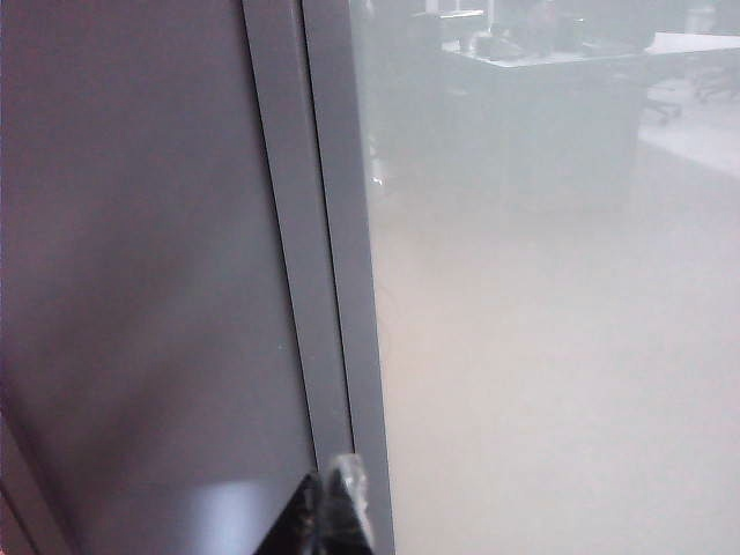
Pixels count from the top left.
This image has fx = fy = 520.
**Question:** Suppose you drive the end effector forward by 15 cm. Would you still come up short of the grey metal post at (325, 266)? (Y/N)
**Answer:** Y

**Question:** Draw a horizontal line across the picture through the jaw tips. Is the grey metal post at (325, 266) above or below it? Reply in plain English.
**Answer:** In the picture, the grey metal post at (325, 266) is above the jaw tips.

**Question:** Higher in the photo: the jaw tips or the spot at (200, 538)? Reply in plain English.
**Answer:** In the photo, the jaw tips appear higher than the spot at (200, 538).

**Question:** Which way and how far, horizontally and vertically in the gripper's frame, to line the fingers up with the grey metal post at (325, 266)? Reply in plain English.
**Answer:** The in-plane displacement from the gripper axis to the grey metal post at (325, 266) amounts to 2.8 cm left and 8.7 cm down.

